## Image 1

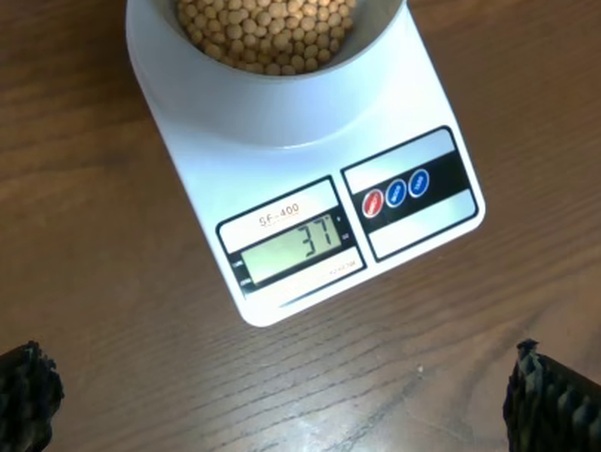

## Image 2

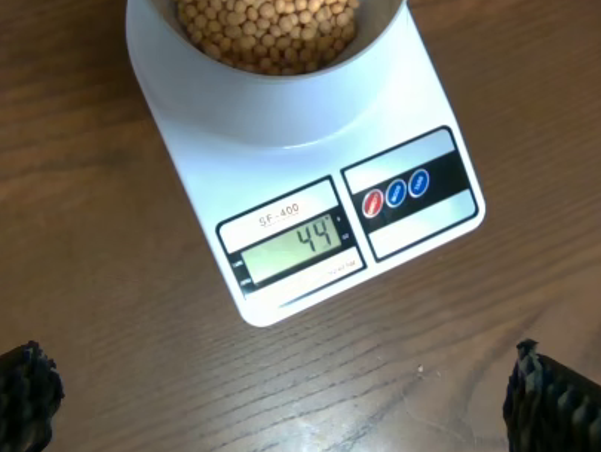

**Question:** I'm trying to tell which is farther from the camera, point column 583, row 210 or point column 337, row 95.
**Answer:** point column 583, row 210

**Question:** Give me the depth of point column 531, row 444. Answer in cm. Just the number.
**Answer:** 9.4

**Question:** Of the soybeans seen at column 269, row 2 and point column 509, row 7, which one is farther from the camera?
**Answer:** point column 509, row 7

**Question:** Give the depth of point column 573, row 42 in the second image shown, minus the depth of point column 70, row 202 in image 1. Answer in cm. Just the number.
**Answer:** 4.7

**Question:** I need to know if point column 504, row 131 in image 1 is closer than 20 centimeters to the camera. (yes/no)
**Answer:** No.

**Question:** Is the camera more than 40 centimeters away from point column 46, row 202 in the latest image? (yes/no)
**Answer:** No.

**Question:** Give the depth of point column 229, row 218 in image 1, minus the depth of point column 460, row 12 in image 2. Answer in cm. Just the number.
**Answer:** -4.4

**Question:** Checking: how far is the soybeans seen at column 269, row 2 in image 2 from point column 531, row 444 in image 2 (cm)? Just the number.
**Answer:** 20.6

